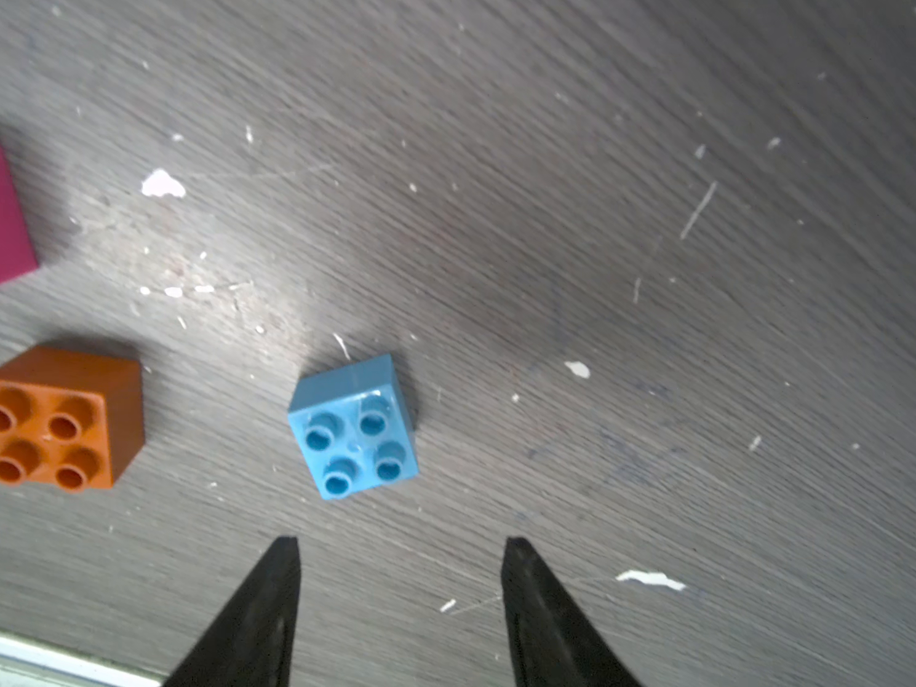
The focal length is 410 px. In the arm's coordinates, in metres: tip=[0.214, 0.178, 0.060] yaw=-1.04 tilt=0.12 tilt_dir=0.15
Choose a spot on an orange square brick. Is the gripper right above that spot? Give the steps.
Orange square brick: at (61, 418)
Spot straight below the gripper: (415, 467)
Gap right in the picture ≈ -0.097 m
Gap up in the picture ≈ 0.016 m
Picture right, in the arm's axes = (cos(yaw), sin(yaw)) = (cos(-1.04), sin(-1.04)) = (0.506, -0.862)
Picture up, in the arm's axes = (-sin(yaw), cos(yaw)) = (0.862, 0.506)
Move = gap right × picture right + gap up × picture up = -0.097 × (0.506, -0.862) + 0.016 × (0.862, 0.506) = (-0.035, 0.092) m
Goal = tip + move = (0.214, 0.178) + (-0.035, 0.092) = (0.179, 0.270) m
Distance to move = √((-0.035)² + 0.092²) = 0.098 m
Lined up (within 0.02 m)? 0.098 ≥ 0.02, so no
